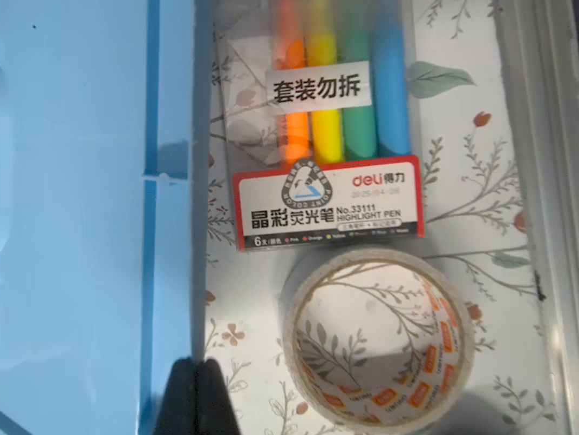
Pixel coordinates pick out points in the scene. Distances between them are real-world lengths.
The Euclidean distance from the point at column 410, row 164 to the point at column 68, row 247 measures 16.0 centimeters.
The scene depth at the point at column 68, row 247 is 11.3 centimeters.
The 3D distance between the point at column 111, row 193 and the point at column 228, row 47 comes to 12.1 centimeters.
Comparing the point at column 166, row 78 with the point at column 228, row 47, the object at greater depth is the point at column 228, row 47.
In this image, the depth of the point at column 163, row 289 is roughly 10.2 centimeters.
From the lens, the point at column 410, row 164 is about 19.7 centimeters away.
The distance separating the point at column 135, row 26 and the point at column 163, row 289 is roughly 7.1 centimeters.
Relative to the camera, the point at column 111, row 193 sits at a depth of 10.3 centimeters.
